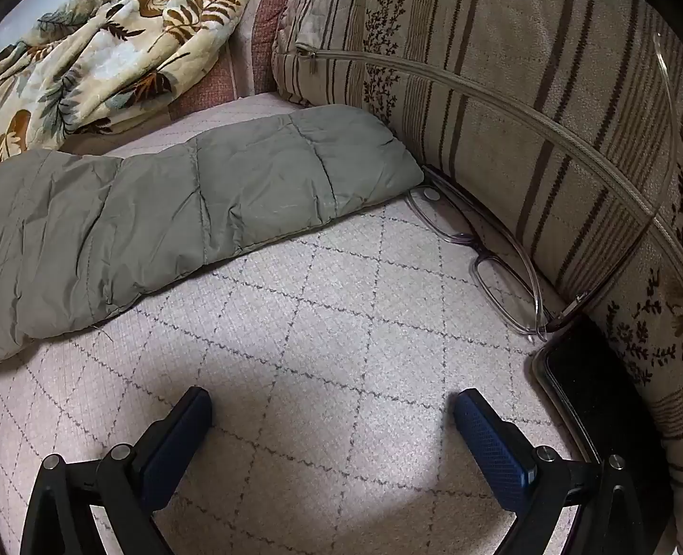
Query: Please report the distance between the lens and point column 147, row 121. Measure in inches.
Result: 10.9in
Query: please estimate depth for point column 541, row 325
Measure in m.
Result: 0.136m
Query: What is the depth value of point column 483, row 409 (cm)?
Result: 8.9cm
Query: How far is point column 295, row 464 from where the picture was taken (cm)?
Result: 9.2cm
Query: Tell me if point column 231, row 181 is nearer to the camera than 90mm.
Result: no
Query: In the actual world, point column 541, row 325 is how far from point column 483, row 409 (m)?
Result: 0.081m
